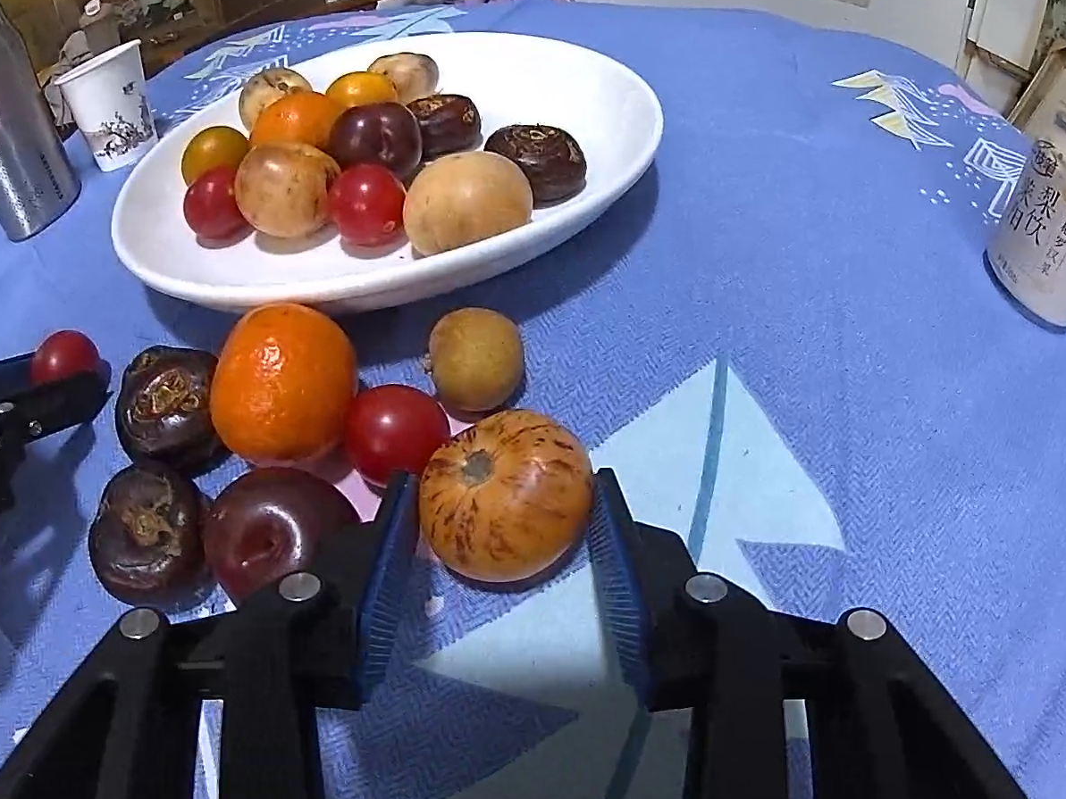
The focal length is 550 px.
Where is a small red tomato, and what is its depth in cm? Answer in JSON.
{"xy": [395, 428], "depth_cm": 13.1}
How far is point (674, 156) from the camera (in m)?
0.25
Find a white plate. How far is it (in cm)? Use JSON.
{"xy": [514, 77], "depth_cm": 28.9}
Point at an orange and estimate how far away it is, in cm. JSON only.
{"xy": [286, 378], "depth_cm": 12.4}
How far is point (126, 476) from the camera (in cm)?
12.3
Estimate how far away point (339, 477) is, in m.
0.14
